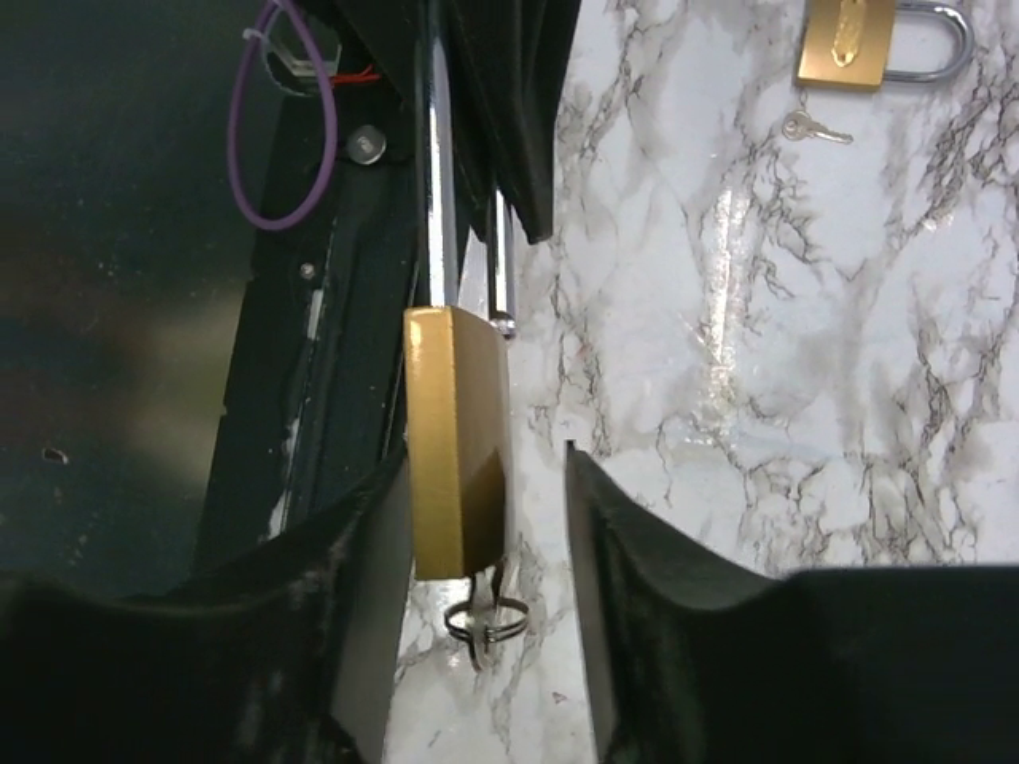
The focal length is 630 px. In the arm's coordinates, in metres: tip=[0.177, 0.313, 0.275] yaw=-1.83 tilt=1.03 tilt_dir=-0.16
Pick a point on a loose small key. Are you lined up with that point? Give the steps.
Loose small key: at (809, 129)
Spot straight below the gripper: (488, 468)
Error right in the picture ≈ 0.162 m
Error up in the picture ≈ 0.220 m
Picture right, in the arm's axes = (cos(yaw), sin(yaw)) = (cos(-1.83), sin(-1.83)) = (-0.256, -0.967)
Picture up, in the arm's axes = (-sin(yaw), cos(yaw)) = (0.967, -0.256)
Move = error right * picture right + error up * picture up = 0.162 * (-0.256, -0.967) + 0.220 * (0.967, -0.256) = (0.171, -0.213) m
Goal = tip + move = (0.177, 0.313) + (0.171, -0.213) = (0.348, 0.100) m
Distance to move = sqrt(0.171^2 + (-0.213)^2) = 0.273 m
Lined up (within 0.02 m)? 0.273 >= 0.02, so no
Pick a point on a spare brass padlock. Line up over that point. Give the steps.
Spare brass padlock: at (847, 43)
Spot straight below the gripper: (488, 468)
Error right in the picture ≈ 0.184 m
Error up in the picture ≈ 0.267 m
Picture right, in the arm's axes = (cos(yaw), sin(yaw)) = (cos(-1.83), sin(-1.83)) = (-0.256, -0.967)
Picture up, in the arm's axes = (-sin(yaw), cos(yaw)) = (0.967, -0.256)
Move = error right * picture right + error up * picture up = 0.184 * (-0.256, -0.967) + 0.267 * (0.967, -0.256) = (0.211, -0.246) m
Goal = tip + move = (0.177, 0.313) + (0.211, -0.246) = (0.388, 0.067) m
Distance to move = sqrt(0.211^2 + (-0.246)^2) = 0.324 m
Lined up to begin with (within 0.02 m)? 0.324 >= 0.02, so no
